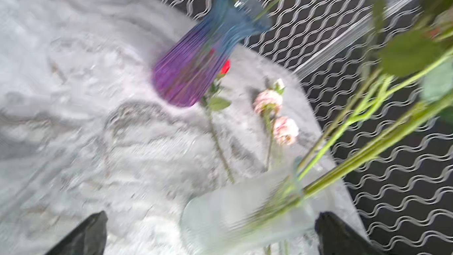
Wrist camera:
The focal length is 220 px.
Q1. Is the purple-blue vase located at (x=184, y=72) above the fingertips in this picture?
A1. Yes.

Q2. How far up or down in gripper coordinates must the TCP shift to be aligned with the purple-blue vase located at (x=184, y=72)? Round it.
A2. Down by 4 centimetres.

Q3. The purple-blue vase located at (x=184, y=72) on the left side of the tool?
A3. Yes

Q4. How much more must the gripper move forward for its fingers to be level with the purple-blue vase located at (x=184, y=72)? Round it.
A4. Approximately 29 centimetres.

